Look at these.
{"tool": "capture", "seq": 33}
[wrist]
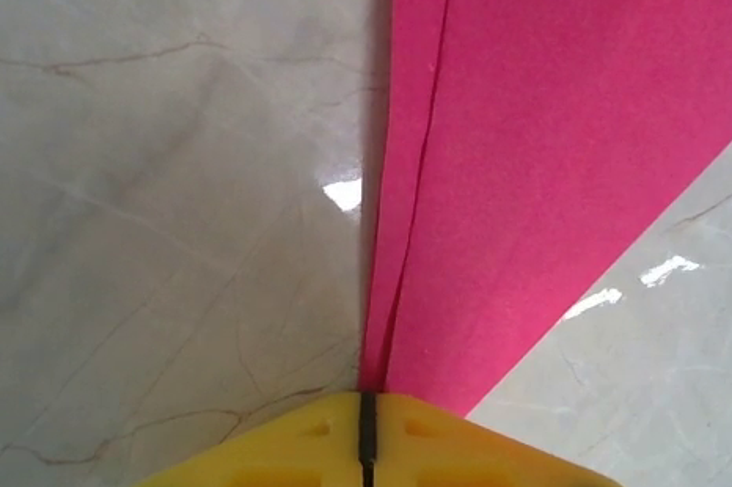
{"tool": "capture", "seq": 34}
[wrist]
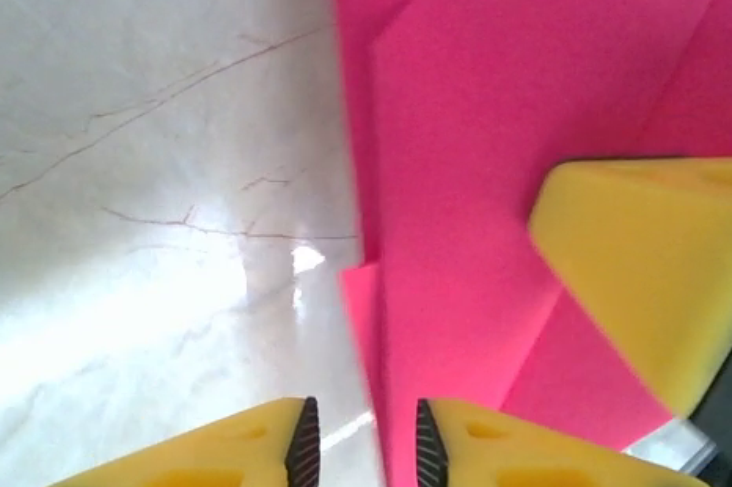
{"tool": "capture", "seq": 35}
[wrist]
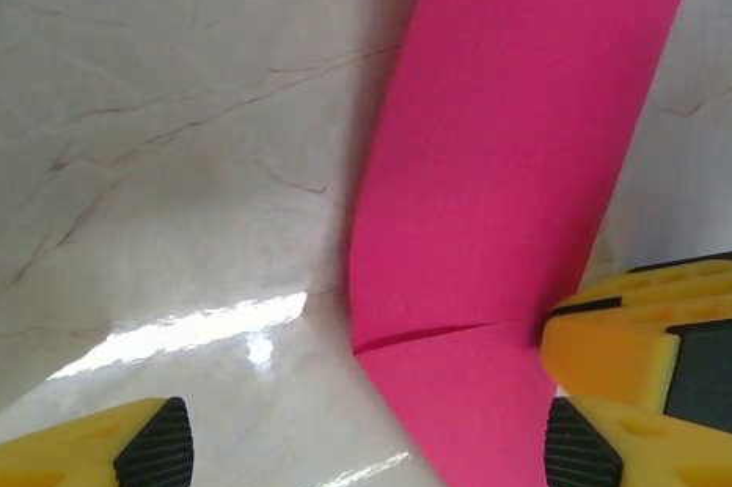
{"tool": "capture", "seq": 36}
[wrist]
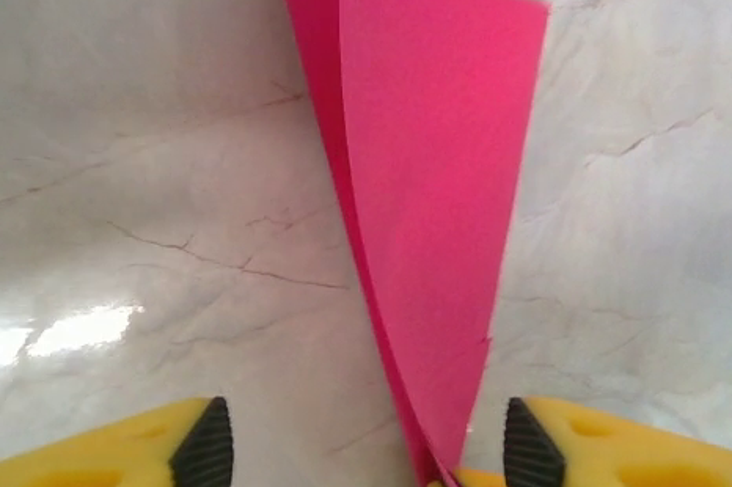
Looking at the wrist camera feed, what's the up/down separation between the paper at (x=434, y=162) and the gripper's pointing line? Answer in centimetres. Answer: Move 1.1 centimetres up.
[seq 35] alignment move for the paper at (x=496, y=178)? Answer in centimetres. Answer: 3.3 centimetres to the right and 0.8 centimetres up should do it.
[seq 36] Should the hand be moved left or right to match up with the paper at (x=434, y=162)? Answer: Right!
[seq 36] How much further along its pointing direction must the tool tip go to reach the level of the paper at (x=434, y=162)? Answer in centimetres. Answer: About 7.7 centimetres.
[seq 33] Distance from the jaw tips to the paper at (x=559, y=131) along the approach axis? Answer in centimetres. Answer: Looks like 1.3 centimetres.
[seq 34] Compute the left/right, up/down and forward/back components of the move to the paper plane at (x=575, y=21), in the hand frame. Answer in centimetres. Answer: I'd say 3.8 centimetres to the right, 5.2 centimetres up and 4.5 centimetres forward.
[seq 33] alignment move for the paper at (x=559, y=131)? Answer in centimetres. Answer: 2.7 centimetres to the right and 4.3 centimetres up to line up with the paper at (x=559, y=131).
